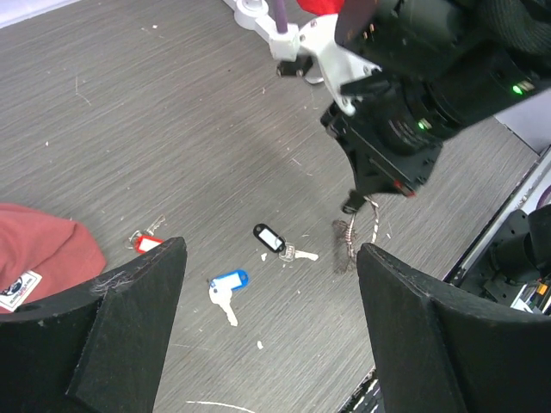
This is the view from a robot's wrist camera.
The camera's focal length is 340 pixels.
the blue key at (227, 282) approach depth from the gripper tips (meters): 0.110
the blue key at (227, 282) left/right of gripper: left
